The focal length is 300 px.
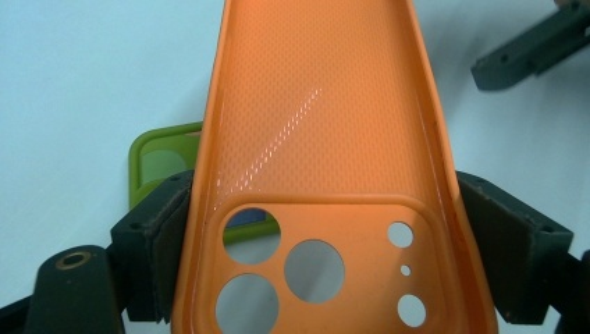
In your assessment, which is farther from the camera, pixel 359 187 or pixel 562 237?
pixel 359 187

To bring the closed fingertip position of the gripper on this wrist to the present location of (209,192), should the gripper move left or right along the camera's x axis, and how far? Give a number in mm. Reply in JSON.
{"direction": "left", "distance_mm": 33}

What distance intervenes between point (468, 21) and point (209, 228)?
0.276 m

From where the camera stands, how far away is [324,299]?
0.521ft

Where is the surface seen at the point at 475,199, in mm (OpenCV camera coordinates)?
(45, 8, 75)

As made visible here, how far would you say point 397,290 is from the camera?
7.2 centimetres

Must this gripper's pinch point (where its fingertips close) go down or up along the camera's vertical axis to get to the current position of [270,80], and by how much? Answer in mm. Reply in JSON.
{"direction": "up", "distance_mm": 36}

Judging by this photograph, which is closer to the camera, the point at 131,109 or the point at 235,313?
the point at 235,313

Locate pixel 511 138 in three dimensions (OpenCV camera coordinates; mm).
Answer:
(149, -20, 206)

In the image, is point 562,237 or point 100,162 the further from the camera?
point 100,162

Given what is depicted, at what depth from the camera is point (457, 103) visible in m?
0.216

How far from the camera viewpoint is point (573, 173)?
19.8 centimetres

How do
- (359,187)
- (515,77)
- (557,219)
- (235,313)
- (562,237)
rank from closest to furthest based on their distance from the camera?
(562,237), (359,187), (515,77), (235,313), (557,219)

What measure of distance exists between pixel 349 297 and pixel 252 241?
4.15 inches

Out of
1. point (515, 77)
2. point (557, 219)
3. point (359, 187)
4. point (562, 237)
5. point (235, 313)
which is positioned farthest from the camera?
point (557, 219)

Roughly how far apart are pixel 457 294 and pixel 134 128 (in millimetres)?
197

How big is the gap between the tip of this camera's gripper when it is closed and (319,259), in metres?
0.069

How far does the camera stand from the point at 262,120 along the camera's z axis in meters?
0.094

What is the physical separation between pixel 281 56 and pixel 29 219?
0.566 feet

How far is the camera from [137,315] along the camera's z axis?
62mm

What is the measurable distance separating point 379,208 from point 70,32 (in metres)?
0.267

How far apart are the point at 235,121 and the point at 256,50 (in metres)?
0.030

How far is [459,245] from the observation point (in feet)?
0.247

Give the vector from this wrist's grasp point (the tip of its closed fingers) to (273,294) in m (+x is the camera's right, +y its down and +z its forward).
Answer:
(-0.021, 0.059, 0.045)

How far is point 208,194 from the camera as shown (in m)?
0.083

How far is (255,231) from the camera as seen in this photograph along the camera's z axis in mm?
161

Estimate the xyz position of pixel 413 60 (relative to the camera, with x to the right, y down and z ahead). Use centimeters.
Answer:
(3.9, -3.5, 9.8)
